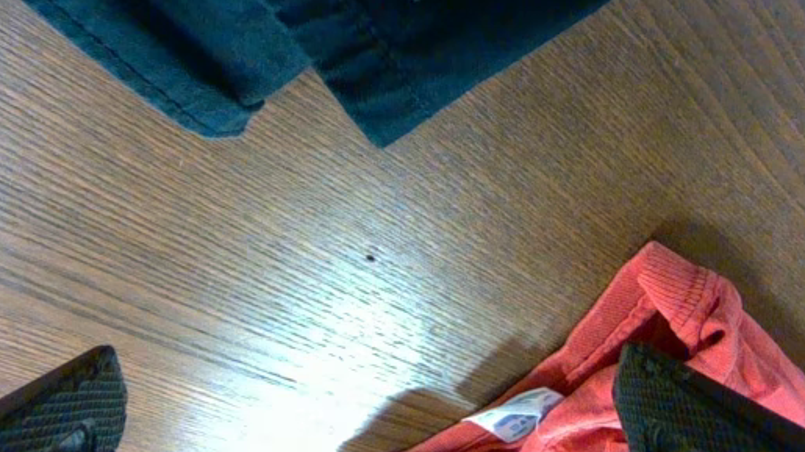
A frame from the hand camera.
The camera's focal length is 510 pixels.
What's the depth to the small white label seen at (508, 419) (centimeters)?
Around 20.3 centimeters.
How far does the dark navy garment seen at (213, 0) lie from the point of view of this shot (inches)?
Around 3.5 inches.
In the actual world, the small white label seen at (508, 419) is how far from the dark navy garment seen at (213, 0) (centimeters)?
Around 18.9 centimeters.
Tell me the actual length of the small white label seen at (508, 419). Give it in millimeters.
Around 33 millimeters.
